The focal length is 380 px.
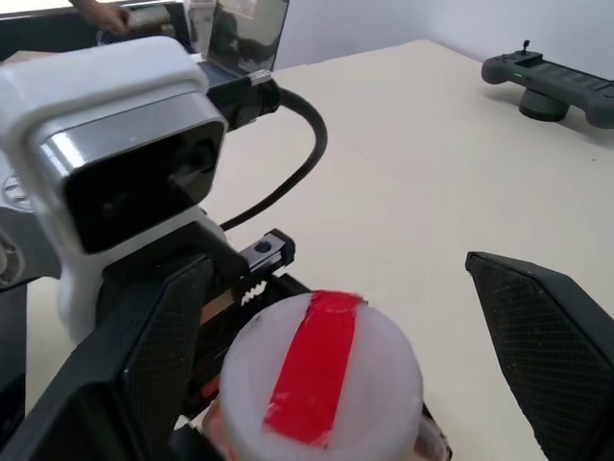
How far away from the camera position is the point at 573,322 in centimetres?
6.4

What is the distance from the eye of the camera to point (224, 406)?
0.076 metres

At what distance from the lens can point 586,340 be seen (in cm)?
6.1

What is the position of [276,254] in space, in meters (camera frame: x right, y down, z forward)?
(-0.010, 0.009, 0.143)

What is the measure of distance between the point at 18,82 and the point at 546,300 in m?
0.116

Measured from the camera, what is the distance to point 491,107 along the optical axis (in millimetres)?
566

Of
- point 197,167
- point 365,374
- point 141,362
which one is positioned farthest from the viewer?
point 197,167

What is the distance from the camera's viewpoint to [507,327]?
0.273 feet

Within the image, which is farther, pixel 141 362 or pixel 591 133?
pixel 591 133

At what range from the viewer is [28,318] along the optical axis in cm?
29.6

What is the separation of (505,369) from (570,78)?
57.8 cm

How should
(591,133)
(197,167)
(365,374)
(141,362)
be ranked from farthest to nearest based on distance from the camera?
(591,133), (197,167), (365,374), (141,362)

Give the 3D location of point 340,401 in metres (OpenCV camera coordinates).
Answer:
(0.008, 0.035, 0.077)

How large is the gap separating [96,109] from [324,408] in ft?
0.268

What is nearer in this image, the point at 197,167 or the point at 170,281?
the point at 170,281

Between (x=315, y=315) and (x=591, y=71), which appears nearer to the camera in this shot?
(x=315, y=315)

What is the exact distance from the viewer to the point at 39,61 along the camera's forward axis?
0.084 m

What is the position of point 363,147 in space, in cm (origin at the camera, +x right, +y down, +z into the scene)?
(7.8, -10.7, 48.4)

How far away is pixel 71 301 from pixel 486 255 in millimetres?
122

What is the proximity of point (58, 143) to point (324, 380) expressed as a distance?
0.249 feet

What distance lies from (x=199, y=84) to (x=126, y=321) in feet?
0.211

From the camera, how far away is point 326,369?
82mm

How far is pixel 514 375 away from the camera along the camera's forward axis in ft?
0.260
